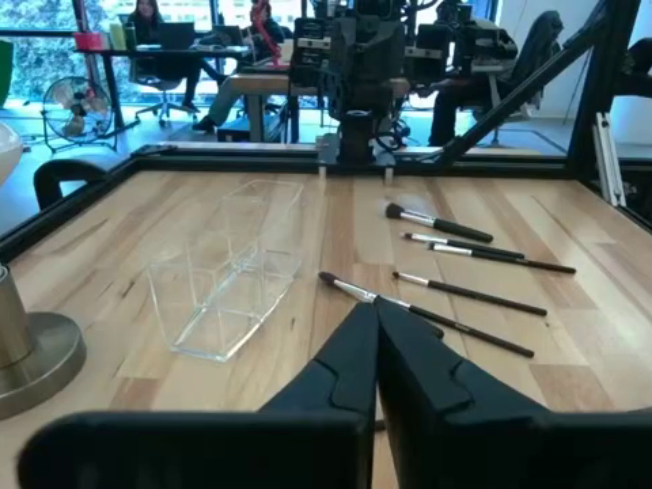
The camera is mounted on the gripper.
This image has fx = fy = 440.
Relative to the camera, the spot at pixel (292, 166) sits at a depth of 0.721 m.
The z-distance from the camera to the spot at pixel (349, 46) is 0.518 m.
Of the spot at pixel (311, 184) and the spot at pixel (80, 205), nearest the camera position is the spot at pixel (80, 205).
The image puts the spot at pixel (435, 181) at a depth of 0.682 m.
